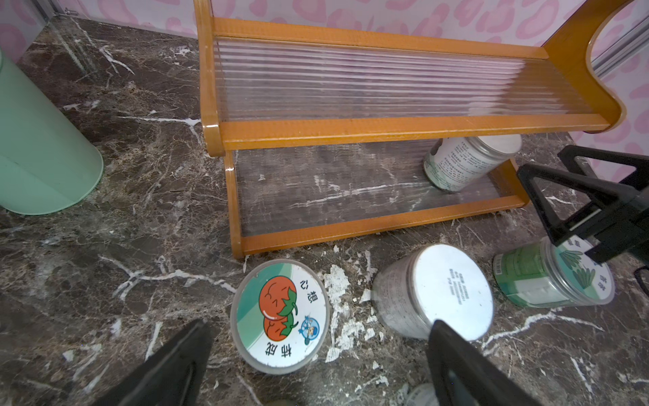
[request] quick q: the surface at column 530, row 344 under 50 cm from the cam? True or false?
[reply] True
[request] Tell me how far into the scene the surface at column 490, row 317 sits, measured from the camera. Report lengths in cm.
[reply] 21.1
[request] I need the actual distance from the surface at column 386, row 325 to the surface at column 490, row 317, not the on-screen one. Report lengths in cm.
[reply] 11.0
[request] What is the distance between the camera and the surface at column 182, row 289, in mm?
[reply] 257
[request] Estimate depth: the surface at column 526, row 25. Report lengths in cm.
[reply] 48.1
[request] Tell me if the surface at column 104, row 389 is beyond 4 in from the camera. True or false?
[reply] True
